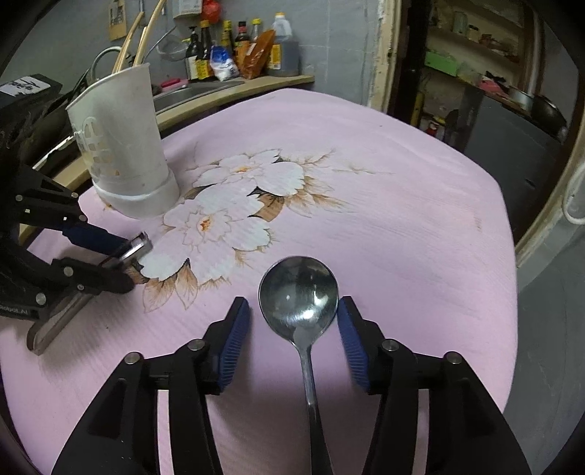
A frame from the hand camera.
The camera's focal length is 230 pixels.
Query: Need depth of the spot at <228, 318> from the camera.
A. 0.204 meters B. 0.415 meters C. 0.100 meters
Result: C
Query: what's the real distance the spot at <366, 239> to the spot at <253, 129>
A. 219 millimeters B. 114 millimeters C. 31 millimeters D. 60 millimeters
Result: A
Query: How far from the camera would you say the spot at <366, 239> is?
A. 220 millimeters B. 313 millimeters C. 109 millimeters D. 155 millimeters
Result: D
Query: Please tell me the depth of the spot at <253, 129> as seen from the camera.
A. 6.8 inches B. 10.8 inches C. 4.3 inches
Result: B
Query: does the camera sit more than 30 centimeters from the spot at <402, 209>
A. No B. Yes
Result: A
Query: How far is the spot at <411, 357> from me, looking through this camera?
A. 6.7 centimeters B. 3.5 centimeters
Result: A
